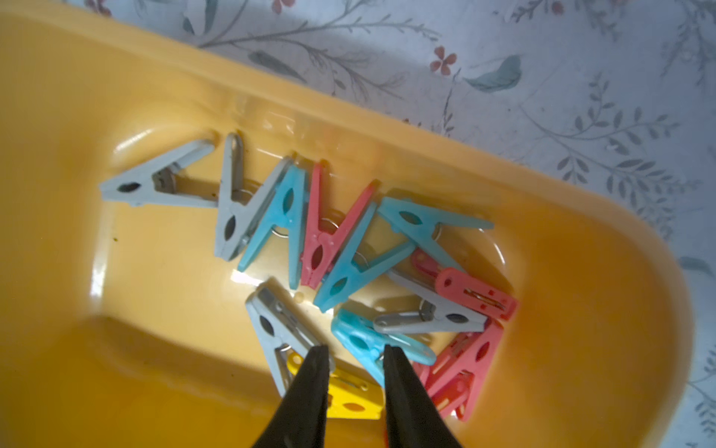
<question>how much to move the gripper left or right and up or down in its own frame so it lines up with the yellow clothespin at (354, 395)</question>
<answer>Left: 0.1 centimetres, down: 5.1 centimetres</answer>
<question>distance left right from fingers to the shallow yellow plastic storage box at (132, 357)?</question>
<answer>Left: 12.8 centimetres</answer>
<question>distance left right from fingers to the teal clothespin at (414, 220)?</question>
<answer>Right: 2.9 centimetres</answer>
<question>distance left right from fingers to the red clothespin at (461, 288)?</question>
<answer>Right: 4.8 centimetres</answer>
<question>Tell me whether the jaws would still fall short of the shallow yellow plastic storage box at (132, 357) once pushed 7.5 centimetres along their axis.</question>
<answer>No</answer>
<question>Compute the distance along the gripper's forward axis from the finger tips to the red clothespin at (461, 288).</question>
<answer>Roughly 2.7 centimetres</answer>
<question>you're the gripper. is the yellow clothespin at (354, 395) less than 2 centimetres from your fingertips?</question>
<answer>No</answer>
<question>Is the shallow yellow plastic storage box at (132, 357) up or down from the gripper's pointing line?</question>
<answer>Down</answer>
